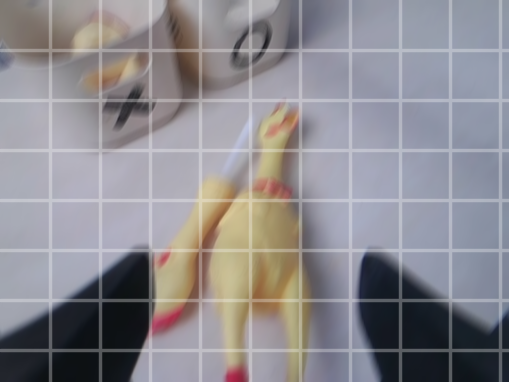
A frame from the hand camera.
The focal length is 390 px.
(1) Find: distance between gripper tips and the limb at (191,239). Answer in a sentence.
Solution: The limb at (191,239) lies roughly 11.2 inches from the fingertips.
